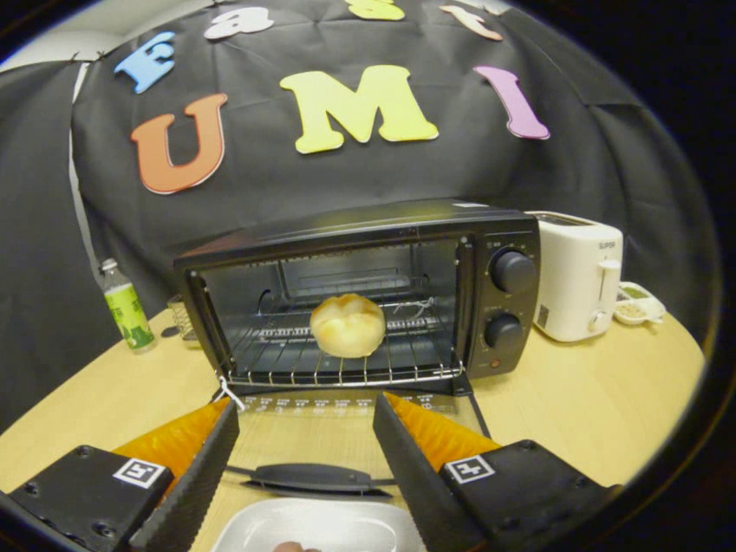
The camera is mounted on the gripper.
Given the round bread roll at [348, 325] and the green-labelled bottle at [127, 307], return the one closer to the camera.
The round bread roll is closer.

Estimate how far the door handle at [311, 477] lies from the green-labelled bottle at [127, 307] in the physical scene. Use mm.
Somewhere around 442 mm.

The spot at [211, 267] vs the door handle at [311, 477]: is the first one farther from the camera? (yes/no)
yes

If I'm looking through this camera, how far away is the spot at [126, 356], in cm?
About 37.2 cm.

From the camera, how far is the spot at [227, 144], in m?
0.557 m, roughly.

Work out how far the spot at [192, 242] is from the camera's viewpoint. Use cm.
I'd say 59.5 cm.

